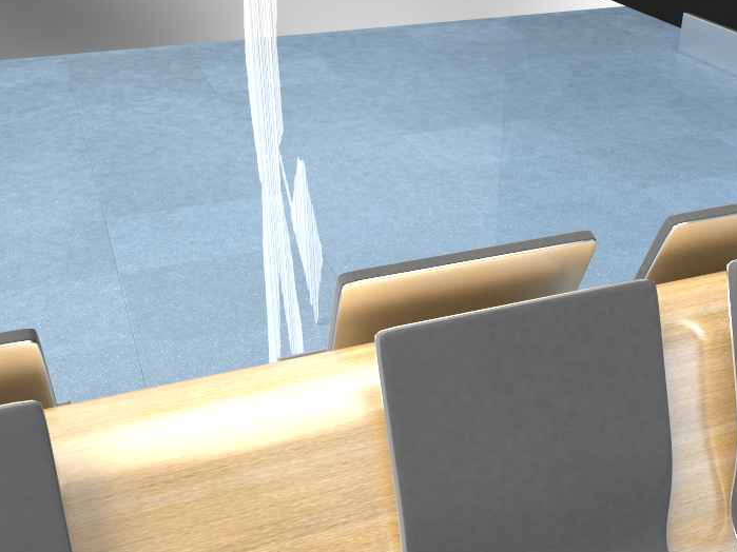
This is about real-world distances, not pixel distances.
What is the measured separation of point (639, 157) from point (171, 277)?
2.30m

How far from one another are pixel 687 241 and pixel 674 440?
0.39m

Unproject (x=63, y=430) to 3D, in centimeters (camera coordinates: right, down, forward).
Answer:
(-44, 23, 139)

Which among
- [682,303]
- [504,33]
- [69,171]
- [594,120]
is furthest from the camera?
[504,33]

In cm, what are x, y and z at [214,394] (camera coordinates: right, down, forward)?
(-24, 18, 145)

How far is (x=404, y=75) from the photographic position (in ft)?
18.3

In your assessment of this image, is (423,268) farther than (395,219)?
No

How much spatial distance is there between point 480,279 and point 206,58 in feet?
15.1

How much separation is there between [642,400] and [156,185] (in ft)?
9.91

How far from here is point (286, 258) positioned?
2648 millimetres

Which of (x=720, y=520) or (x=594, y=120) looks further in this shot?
(x=594, y=120)

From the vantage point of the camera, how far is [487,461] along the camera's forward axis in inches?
57.8

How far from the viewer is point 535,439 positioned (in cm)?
149

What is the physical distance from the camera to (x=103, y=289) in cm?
336

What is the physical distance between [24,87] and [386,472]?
180 inches

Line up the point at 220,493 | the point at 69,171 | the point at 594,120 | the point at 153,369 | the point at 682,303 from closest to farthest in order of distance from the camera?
the point at 220,493
the point at 682,303
the point at 153,369
the point at 69,171
the point at 594,120

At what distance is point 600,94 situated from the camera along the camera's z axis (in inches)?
206

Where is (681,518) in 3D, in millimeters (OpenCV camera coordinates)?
(576, 447, 1684)

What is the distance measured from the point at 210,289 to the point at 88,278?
46cm

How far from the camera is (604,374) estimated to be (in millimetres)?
1516

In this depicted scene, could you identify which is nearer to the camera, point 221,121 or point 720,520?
point 720,520

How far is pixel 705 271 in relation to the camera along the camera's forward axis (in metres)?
1.90

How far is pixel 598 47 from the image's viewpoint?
6088mm
